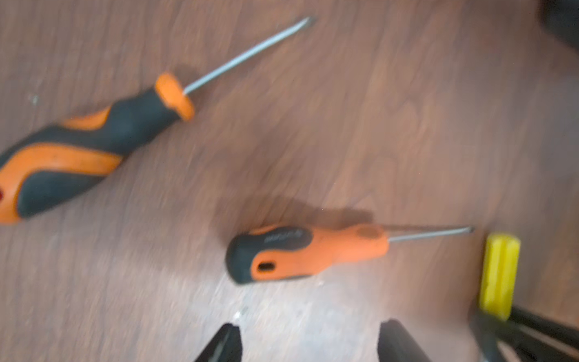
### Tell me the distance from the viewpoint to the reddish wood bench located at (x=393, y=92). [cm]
15.3 centimetres or so.

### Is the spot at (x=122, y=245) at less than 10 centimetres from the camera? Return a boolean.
false

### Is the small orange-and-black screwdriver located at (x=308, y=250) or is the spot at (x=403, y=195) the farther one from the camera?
It's the spot at (x=403, y=195).

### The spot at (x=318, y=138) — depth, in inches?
Somewhere near 5.8 inches.

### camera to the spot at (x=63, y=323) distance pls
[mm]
Somewhere near 135 millimetres.

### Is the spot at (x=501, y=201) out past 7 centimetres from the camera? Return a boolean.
true

